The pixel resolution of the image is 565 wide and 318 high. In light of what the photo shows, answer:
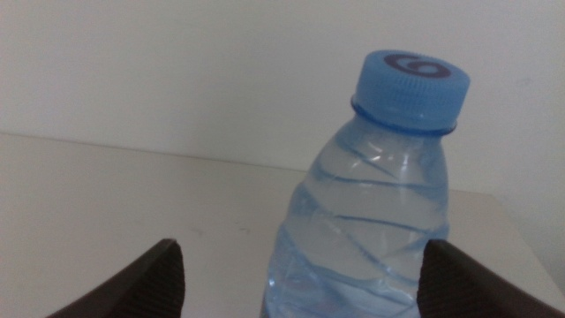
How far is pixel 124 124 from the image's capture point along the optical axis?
357 mm

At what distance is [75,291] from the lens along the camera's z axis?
0.764ft

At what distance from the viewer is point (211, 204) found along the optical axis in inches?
12.70

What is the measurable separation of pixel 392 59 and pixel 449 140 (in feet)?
0.329

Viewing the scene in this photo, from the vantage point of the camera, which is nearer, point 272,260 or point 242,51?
point 272,260

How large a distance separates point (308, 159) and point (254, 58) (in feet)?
0.364

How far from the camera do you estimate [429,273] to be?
11.0cm

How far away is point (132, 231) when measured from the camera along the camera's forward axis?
283 mm

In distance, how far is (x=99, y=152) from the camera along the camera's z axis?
36.2 centimetres

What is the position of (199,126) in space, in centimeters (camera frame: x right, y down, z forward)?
(-6.9, -3.1, 35.8)

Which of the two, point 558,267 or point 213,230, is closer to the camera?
point 213,230

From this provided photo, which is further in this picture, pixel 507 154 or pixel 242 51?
pixel 507 154

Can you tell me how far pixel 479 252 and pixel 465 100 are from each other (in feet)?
0.416

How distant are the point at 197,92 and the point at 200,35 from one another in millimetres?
48

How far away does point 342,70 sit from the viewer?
327mm

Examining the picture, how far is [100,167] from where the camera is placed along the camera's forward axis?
34.2 centimetres

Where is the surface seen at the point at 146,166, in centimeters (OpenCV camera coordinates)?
(-11.6, 0.5, 35.4)
